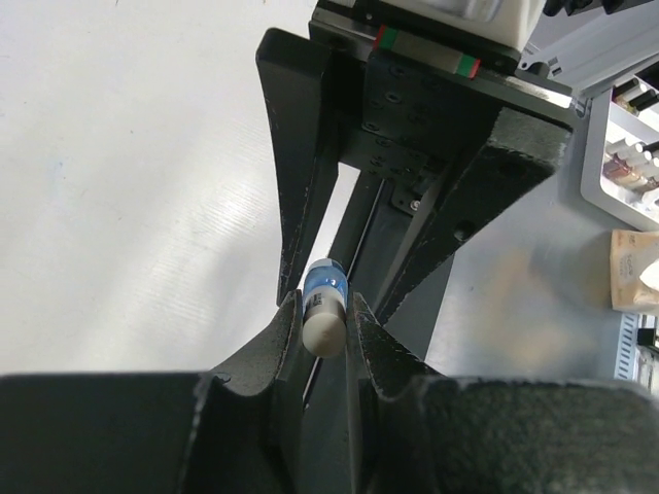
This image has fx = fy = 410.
The real-world distance between the spot at 24,163 and the spot at 211,242 is approximately 0.195 meters.
The spot at 24,163 has a depth from the camera of 0.396 meters.
From the viewpoint, the spot at 570,212 is farther than the spot at 211,242 by approximately 0.206 meters.
Going straight from the spot at 293,305 to the spot at 461,310 covers 0.463 meters.
